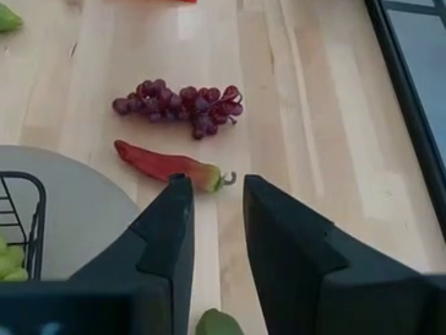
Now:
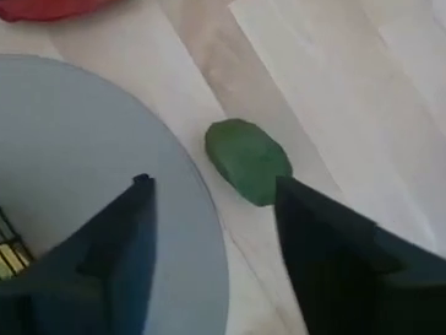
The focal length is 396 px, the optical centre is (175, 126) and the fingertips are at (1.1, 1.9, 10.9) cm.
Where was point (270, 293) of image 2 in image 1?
out of view
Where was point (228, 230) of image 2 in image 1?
out of view
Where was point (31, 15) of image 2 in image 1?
[137, 164]
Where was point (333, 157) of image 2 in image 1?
out of view
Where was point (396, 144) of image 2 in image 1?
out of view
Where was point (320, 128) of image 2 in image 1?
out of view
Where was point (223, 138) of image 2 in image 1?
[215, 324]
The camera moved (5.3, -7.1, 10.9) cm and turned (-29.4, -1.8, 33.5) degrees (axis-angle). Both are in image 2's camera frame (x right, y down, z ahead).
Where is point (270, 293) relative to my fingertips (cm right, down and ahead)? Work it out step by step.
Same point in image 1: out of view, so can't triangulate
Estimated depth ≈ 31.3 cm
Right of the camera = (x − centre x) × depth / focal length = (270 − 175) × 31.3 / 396 = 7.5 cm
Down from the camera = (y − centre y) × depth / focal length = (293 − 126) × 31.3 / 396 = 13.2 cm
Offset = (right, down, depth) − fingertips = (7.5, 13.2, 31.3) − (1.1, 1.9, 10.9) = (6.4, 11.3, 20.4) cm
Between the fingers? no
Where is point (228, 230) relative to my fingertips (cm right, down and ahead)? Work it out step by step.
Same point in image 1: out of view, so can't triangulate
Estimated depth ≈ 31.7 cm
Right of the camera = (x − centre x) × depth / focal length = (228 − 175) × 31.7 / 396 = 4.2 cm
Down from the camera = (y − centre y) × depth / focal length = (230 − 126) × 31.7 / 396 = 8.3 cm
Offset = (right, down, depth) − fingertips = (4.2, 8.3, 31.7) − (1.1, 1.9, 10.9) = (3.1, 6.4, 20.8) cm
Between the fingers? no
